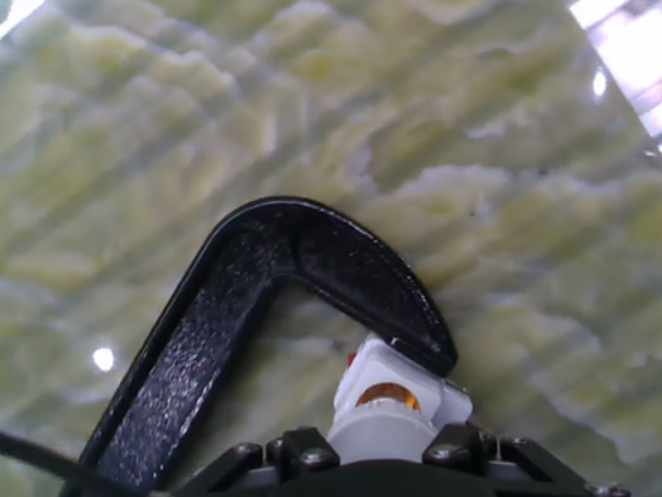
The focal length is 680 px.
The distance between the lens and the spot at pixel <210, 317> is 34.6 cm.
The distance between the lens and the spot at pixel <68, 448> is 38.4 cm.
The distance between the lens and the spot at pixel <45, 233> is 37.3 cm.
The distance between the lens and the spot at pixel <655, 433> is 32.8 cm.
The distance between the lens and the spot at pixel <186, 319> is 34.9 cm.
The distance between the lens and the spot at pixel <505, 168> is 32.7 cm.
